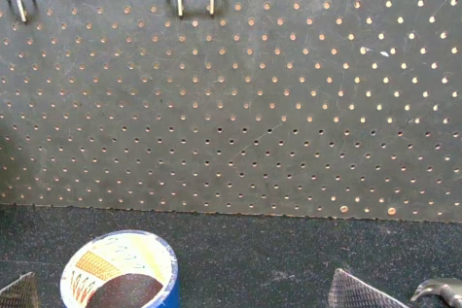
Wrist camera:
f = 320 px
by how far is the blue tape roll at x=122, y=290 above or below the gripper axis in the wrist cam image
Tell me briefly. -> Move 15.0 centimetres down.
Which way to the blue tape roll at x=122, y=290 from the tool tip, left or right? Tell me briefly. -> From what I can see, left.
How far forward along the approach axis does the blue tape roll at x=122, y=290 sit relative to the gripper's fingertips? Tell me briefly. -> 12.9 centimetres forward.
